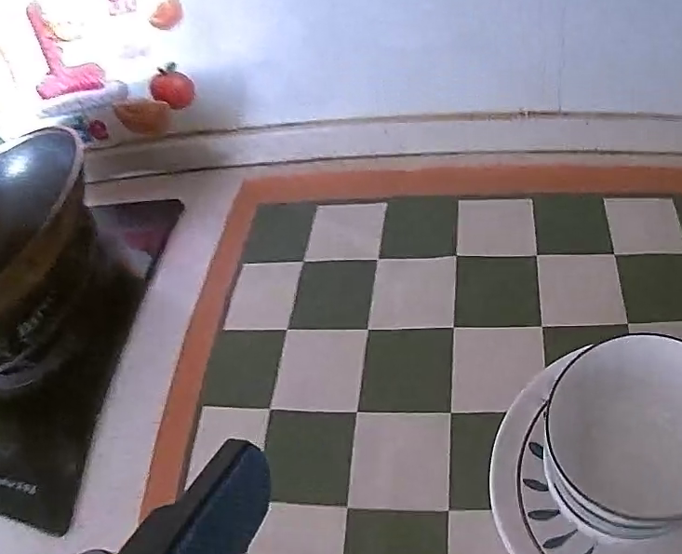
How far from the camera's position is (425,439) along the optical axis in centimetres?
42.5

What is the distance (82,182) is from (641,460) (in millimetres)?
530

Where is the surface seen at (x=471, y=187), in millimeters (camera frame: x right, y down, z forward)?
(135, -94, 586)

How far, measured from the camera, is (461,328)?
480 mm

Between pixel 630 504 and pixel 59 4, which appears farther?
pixel 59 4

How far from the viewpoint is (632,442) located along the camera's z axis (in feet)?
0.89

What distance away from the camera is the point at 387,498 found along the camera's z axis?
1.316ft

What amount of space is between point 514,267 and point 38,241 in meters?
0.43

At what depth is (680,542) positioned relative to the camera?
11.73 inches

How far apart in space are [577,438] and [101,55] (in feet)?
2.12

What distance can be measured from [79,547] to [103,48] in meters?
0.52

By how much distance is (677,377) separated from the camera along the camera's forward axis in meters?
0.28

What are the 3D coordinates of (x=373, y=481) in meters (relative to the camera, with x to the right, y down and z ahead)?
(0.019, 0.153, 0.412)

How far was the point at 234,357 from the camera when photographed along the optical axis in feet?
1.70

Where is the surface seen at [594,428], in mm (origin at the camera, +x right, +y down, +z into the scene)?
(134, 84, 280)

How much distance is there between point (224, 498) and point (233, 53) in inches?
22.64

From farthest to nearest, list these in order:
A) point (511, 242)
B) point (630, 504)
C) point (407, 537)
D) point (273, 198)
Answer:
1. point (273, 198)
2. point (511, 242)
3. point (407, 537)
4. point (630, 504)

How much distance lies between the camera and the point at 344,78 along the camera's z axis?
0.60 metres

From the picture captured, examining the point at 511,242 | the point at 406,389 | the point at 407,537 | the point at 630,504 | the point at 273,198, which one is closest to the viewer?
the point at 630,504

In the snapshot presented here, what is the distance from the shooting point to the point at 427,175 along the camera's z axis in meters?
0.61

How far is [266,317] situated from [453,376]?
7.33 inches

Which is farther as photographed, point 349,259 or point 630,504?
point 349,259

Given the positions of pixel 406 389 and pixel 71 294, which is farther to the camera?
pixel 71 294
